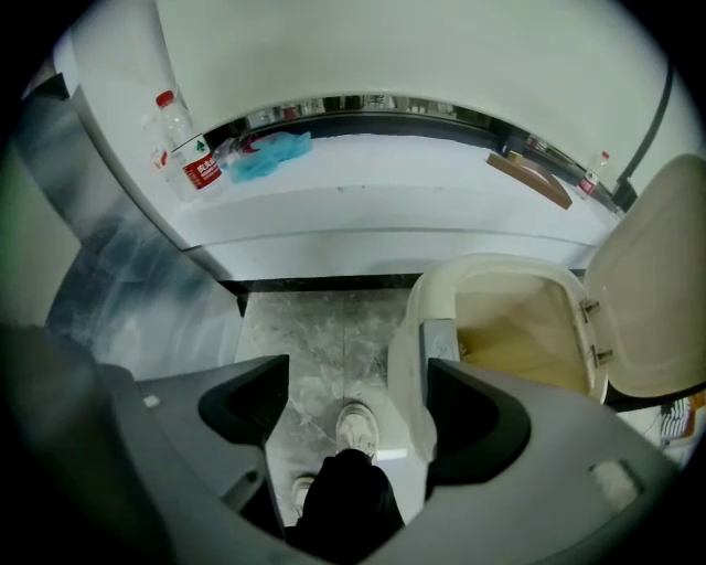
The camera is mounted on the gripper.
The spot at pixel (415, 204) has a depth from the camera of 27.5 cm.
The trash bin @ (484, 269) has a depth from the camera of 15.2 cm.
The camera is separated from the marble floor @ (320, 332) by 50.3 cm.
